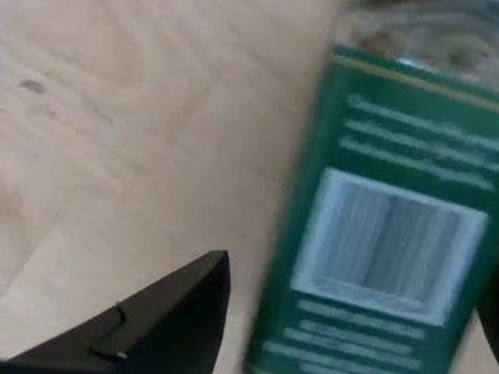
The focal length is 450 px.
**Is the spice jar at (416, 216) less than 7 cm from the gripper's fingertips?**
Yep

